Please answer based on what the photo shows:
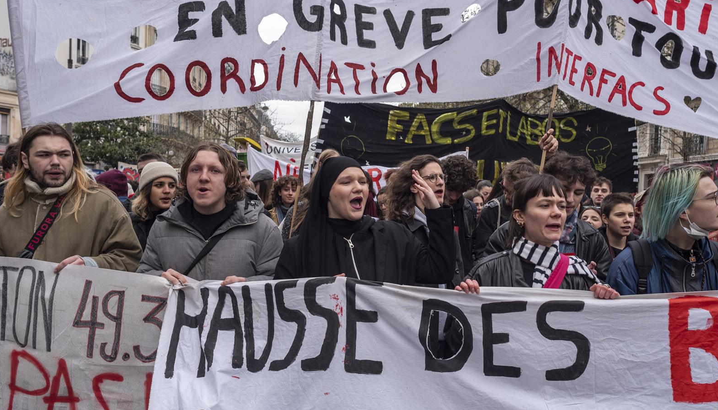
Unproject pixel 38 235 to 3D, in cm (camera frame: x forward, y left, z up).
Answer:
(347, 153, -15)

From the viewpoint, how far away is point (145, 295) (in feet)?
11.0

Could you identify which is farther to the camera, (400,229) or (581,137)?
(581,137)

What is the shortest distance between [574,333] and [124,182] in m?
3.92

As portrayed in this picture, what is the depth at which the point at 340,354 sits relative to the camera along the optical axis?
3001 mm

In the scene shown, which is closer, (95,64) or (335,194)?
(335,194)

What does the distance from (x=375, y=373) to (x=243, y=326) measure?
63cm

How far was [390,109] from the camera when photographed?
7.15 meters

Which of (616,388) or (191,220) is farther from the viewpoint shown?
(191,220)

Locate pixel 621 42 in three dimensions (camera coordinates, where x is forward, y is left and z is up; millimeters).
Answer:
(4238, -1573, 974)

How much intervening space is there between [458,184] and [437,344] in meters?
1.86

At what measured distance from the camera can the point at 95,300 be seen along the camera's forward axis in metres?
3.43

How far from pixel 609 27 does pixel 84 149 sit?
31.6 meters

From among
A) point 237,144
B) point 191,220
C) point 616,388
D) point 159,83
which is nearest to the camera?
point 616,388

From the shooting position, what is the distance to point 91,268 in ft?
11.2

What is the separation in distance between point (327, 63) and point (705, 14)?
235cm

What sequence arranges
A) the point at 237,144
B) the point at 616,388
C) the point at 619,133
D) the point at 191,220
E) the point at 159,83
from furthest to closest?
the point at 237,144, the point at 619,133, the point at 159,83, the point at 191,220, the point at 616,388

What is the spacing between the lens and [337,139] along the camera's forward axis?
6.89m

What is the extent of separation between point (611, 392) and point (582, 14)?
227cm

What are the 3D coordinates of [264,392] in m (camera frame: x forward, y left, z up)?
(3.01, 0.40, -0.79)

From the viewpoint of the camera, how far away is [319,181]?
10.5 feet

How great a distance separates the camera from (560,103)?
17273 millimetres

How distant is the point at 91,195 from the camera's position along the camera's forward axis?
11.6 ft
